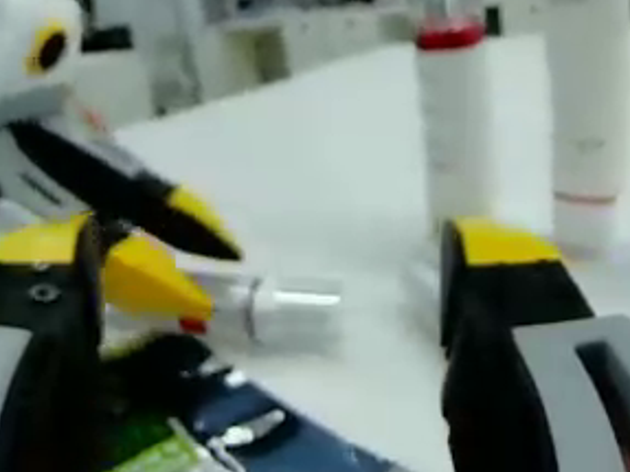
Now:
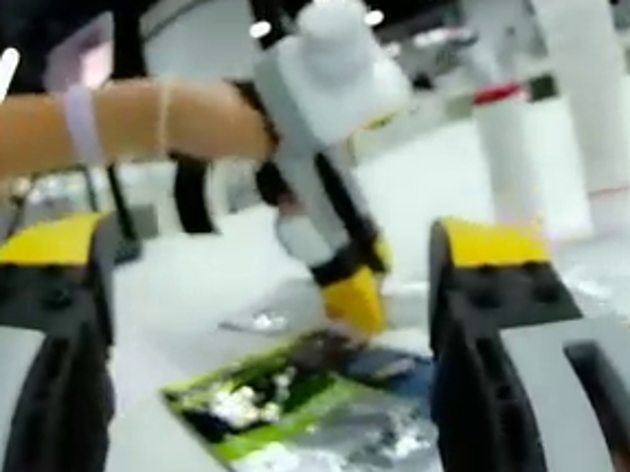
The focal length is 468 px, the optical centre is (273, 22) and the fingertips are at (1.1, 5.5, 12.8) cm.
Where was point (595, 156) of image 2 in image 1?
[579, 142]
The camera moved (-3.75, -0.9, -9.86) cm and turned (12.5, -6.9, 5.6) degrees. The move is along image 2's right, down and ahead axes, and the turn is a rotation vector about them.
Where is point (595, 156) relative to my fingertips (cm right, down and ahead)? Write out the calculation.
Same point in image 1: (579, 142)
Lens distortion: too large to triangulate
Depth by eye ≈ 25.6 cm
Right of the camera ≈ 22.2 cm
Down from the camera ≈ 9.3 cm
Offset = (right, down, depth) - fingertips = (22.2, 9.3, 25.6) - (1.1, 5.5, 12.8) = (21.1, 3.8, 12.8) cm
Would the fingertips close on that exact spot? no
